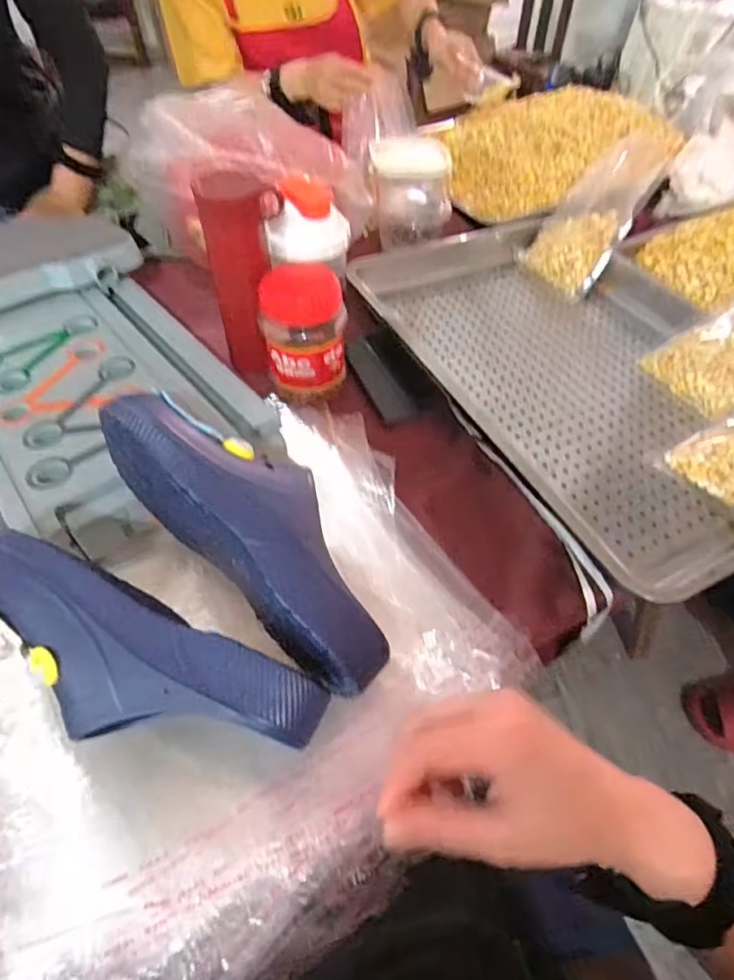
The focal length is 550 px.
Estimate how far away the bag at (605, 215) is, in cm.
84.5
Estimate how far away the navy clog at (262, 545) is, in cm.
41.1
